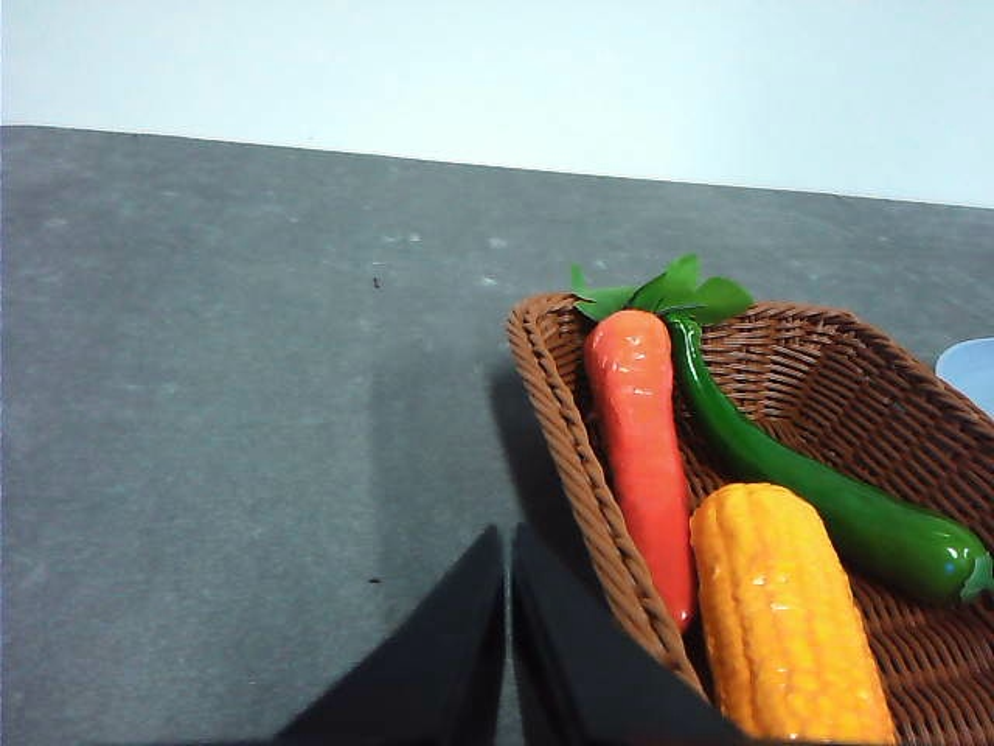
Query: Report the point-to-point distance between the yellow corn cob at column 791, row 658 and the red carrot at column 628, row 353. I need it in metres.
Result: about 0.139 m
